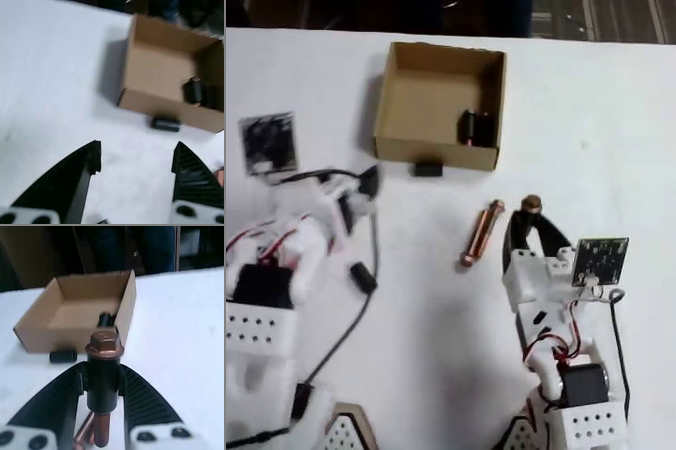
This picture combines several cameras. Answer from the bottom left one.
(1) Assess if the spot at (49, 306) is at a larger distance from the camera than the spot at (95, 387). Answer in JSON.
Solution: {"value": true}
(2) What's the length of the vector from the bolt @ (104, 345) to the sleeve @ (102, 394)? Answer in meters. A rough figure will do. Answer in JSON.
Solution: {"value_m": 0.03}
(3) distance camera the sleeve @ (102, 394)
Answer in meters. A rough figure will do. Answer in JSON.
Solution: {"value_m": 0.13}
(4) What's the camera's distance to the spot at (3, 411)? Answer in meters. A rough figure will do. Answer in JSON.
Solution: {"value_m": 0.25}
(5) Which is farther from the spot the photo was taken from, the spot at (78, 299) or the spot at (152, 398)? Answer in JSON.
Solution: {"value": "spot at (78, 299)"}
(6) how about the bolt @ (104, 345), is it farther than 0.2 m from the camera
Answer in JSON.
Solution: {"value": false}
